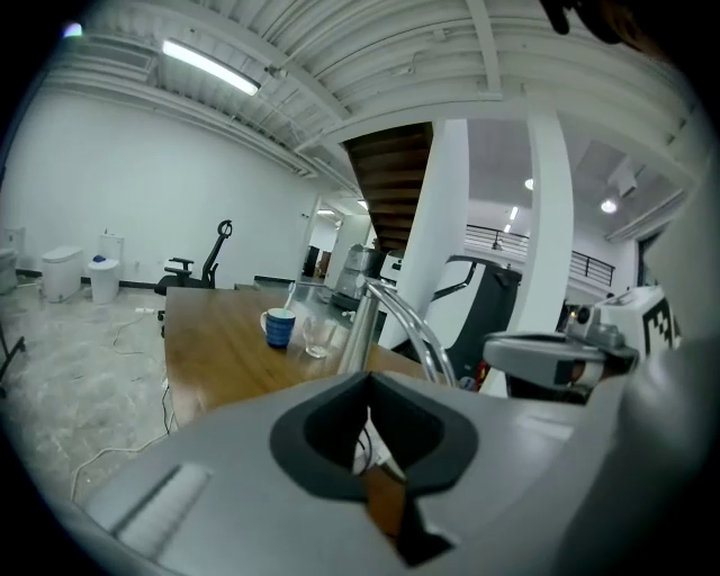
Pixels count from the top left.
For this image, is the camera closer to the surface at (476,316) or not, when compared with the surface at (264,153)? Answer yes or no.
yes
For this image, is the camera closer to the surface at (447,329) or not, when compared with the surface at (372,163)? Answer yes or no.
yes
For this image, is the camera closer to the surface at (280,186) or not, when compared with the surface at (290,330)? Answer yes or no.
no
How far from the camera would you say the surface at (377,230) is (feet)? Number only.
10.3
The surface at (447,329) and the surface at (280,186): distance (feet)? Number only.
11.1
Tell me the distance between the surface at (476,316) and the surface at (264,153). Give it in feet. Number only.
11.8
